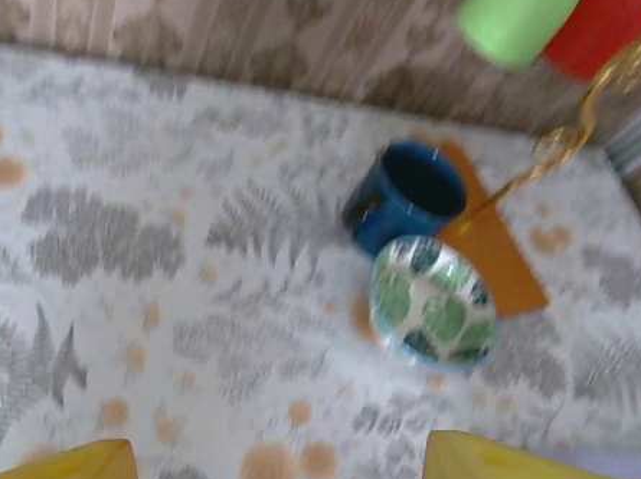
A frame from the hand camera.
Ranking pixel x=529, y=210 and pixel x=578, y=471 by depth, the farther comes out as pixel x=529, y=210.
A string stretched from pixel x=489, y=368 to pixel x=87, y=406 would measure three hundred sixty-two millimetres.
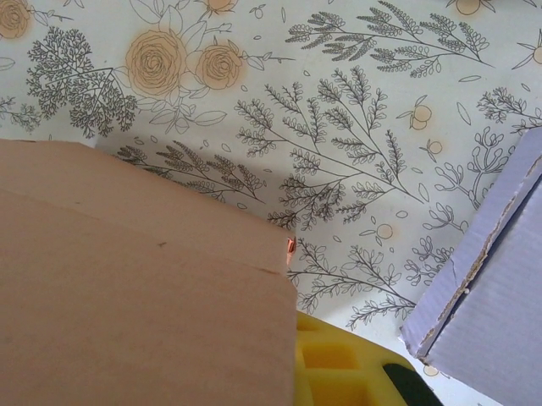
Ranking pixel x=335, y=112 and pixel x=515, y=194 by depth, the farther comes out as pixel x=335, y=112.
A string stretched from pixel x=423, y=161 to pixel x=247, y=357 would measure one hundred sixty-four millimetres.
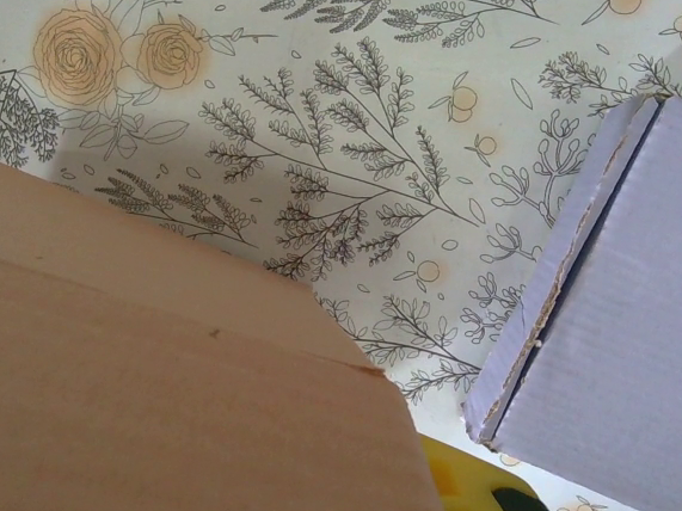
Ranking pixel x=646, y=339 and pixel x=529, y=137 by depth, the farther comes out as pixel x=529, y=137.
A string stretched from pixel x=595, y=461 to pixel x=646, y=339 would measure forty-seven millimetres.
